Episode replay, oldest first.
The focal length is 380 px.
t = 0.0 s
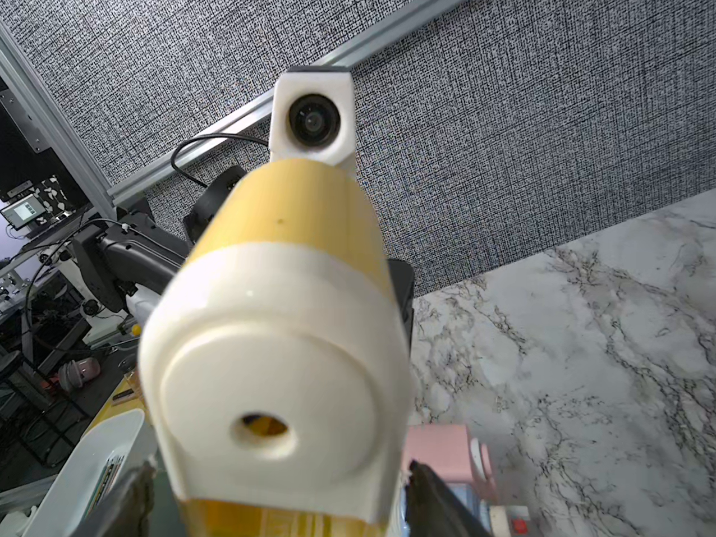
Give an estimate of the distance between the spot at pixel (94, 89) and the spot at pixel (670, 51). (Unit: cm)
87

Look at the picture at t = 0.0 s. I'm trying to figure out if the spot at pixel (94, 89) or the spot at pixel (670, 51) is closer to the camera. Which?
spot at pixel (94, 89)

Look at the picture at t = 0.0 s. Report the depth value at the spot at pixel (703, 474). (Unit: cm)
38

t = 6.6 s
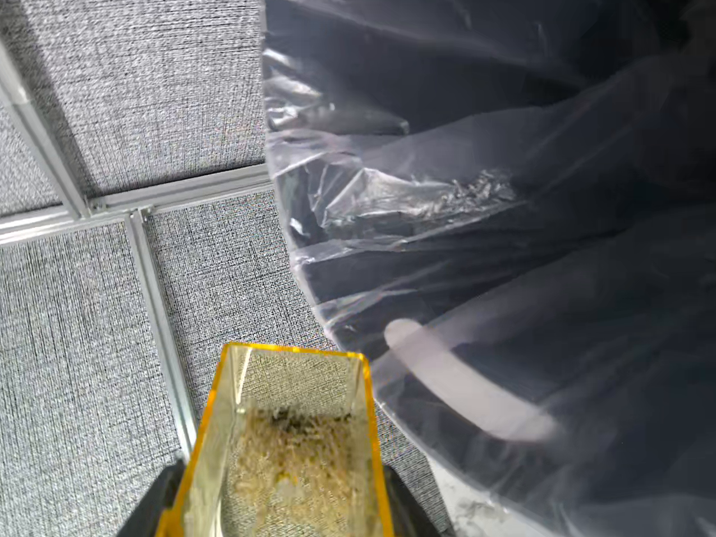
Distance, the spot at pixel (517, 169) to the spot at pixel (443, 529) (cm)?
73

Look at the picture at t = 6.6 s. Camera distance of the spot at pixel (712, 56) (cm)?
27

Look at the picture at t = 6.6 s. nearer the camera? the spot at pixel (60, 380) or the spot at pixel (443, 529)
spot at pixel (60, 380)

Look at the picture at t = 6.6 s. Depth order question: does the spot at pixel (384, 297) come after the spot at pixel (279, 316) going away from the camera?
no

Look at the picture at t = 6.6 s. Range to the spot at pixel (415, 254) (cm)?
21

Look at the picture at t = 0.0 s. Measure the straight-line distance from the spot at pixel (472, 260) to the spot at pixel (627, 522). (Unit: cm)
45

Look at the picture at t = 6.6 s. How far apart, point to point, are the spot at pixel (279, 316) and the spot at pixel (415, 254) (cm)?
58

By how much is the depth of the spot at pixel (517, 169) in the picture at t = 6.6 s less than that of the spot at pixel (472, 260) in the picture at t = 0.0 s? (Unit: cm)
55

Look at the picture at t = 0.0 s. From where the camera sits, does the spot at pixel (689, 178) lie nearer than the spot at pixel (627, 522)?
no

